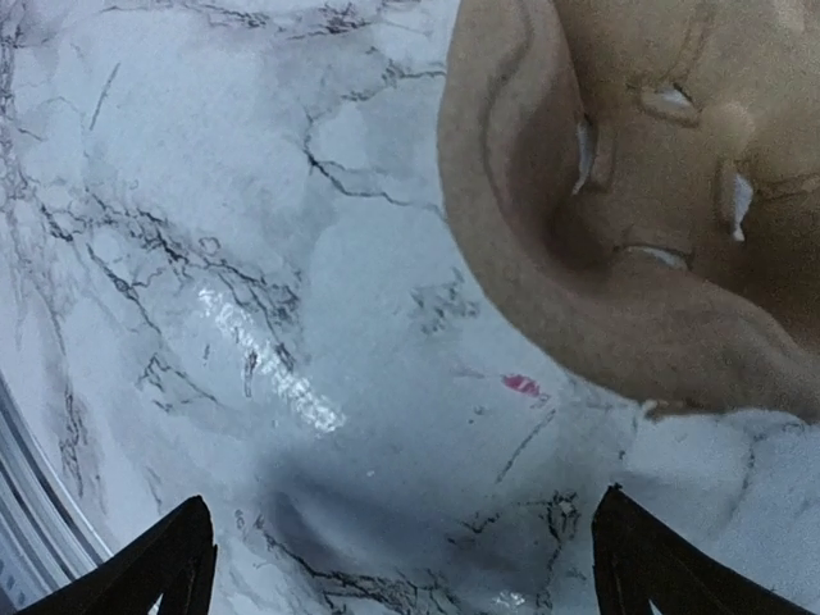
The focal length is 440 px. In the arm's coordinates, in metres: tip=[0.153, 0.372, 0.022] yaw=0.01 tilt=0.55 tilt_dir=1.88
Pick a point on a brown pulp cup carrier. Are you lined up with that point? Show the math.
Brown pulp cup carrier: at (598, 63)
Spot straight below the gripper: (411, 512)
Error right in the image ≈ 0.052 m
Error up in the image ≈ 0.112 m
Image right, in the arm's axes = (cos(yaw), sin(yaw)) = (cos(0.01), sin(0.01)) = (1.000, 0.010)
Image up, in the arm's axes = (-sin(yaw), cos(yaw)) = (-0.010, 1.000)
Move = error right × image right + error up × image up = 0.052 × (1.000, 0.010) + 0.112 × (-0.010, 1.000) = (0.051, 0.113) m
New position = tip + move = (0.153, 0.372) + (0.051, 0.113) = (0.204, 0.485) m
Distance to move = √(0.051² + 0.113²) = 0.124 m
Lined up (within 0.02 m)? 0.124 ≥ 0.02, so no
